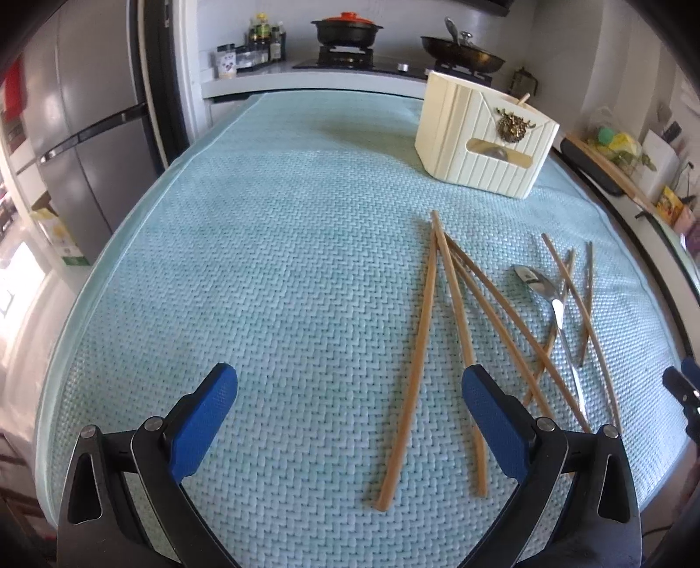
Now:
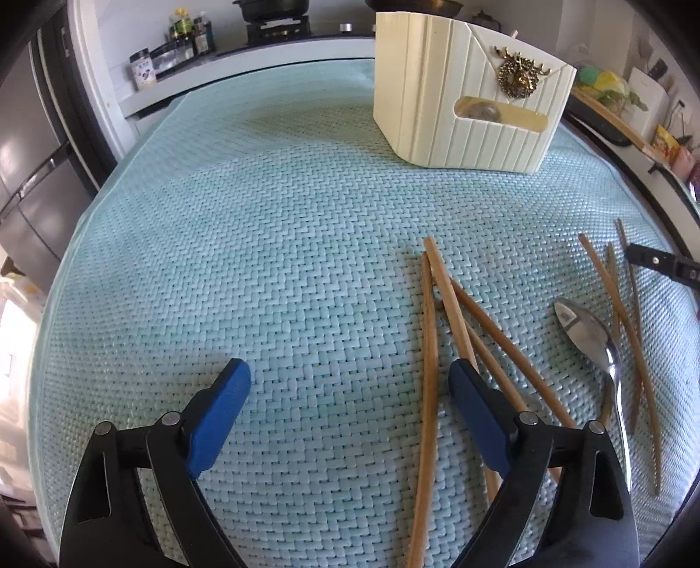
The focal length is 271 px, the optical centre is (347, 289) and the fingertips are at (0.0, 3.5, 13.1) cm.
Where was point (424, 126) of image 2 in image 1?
[446, 154]
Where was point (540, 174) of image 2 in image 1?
[528, 201]
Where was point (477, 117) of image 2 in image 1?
[481, 152]
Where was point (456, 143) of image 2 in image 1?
[466, 168]
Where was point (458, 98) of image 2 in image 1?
[469, 138]
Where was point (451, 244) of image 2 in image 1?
[451, 222]
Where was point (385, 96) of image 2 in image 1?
[425, 130]
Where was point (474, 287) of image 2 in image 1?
[461, 244]
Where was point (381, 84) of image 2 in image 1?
[424, 122]
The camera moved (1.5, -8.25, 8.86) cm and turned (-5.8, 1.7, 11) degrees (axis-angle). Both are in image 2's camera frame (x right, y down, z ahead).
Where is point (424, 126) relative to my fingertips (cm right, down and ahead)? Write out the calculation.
Same point in image 1: (446, 154)
Lens distortion: too large to triangulate
Depth by eye ≈ 16.7 cm
Right of the camera ≈ 5.6 cm
Down from the camera ≈ -11.9 cm
From the fingertips = (right, down, depth) - fingertips = (5.6, -11.9, 16.7) - (0.0, 3.5, 13.1) = (5.6, -15.4, 3.6) cm
Would the fingertips close on that exact spot? no
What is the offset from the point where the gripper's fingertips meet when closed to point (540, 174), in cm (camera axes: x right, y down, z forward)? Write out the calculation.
Same point in image 1: (528, 201)
Lens distortion: too large to triangulate
Depth by eye ≈ 21.1 cm
Right of the camera ≈ 20.2 cm
Down from the camera ≈ -12.0 cm
From the fingertips = (right, down, depth) - fingertips = (20.2, -12.0, 21.1) - (0.0, 3.5, 13.1) = (20.2, -15.5, 8.0) cm
Would the fingertips close on that exact spot? no
